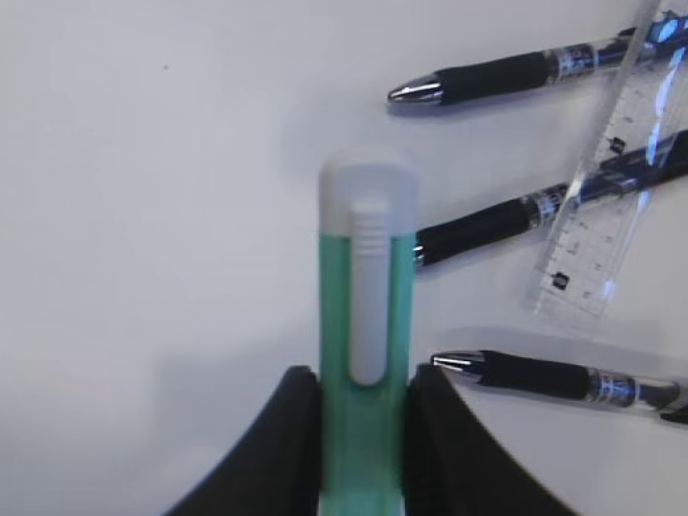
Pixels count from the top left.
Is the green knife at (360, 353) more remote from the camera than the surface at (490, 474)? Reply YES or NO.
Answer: YES
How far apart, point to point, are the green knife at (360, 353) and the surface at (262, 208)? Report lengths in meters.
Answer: 0.102 m
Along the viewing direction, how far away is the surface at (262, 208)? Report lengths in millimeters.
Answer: 197 mm
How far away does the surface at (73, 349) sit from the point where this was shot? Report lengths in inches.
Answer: 7.2 in
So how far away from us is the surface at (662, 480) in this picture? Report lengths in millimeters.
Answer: 229 mm
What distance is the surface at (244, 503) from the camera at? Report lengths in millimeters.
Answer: 76 mm
